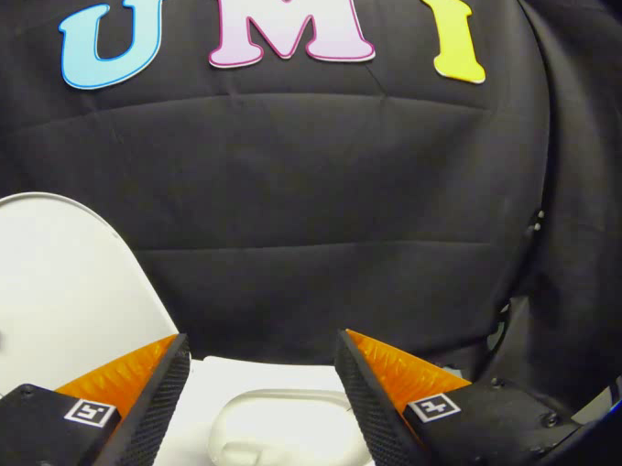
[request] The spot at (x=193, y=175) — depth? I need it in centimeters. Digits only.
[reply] 59.8
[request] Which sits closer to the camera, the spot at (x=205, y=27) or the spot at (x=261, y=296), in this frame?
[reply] spot at (x=205, y=27)
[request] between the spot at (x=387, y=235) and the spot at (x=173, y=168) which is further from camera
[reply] spot at (x=387, y=235)
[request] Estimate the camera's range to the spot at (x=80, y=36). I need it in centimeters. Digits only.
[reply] 40.4
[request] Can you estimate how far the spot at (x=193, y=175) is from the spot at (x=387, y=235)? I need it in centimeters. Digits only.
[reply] 47.4
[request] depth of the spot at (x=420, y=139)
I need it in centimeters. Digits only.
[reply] 63.1
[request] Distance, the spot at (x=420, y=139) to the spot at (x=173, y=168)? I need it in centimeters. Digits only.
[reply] 55.9
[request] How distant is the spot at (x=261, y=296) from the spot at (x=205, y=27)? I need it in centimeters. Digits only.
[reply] 74.5
